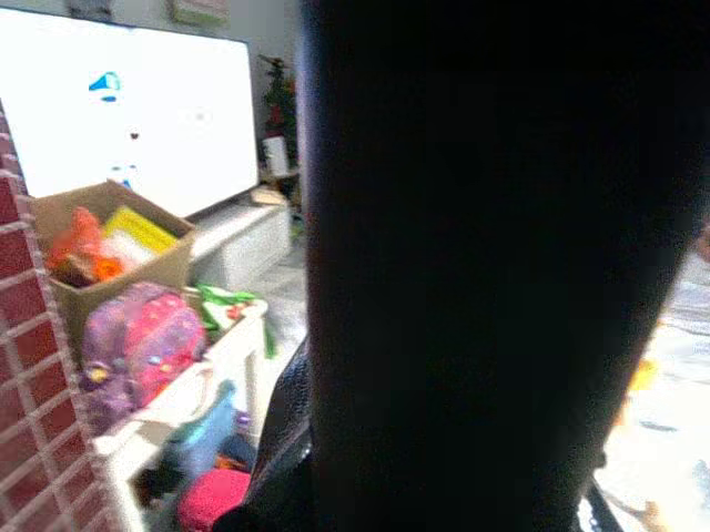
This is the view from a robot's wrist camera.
(1) Is the spot at pixel (127, 385) nearer than 1000mm to the camera or not?
Solution: Yes.
(2) Distance of the spot at pixel (415, 367) from the lens (millimeters)?
Solution: I'd say 66mm.
(3) How far into the scene is the spot at pixel (561, 163), counting from the camera (millimeters)?
Solution: Maybe 56mm.
(4) Which one is less deep in the scene, the spot at pixel (172, 273) or the spot at pixel (79, 334)?
Solution: The spot at pixel (79, 334) is closest.
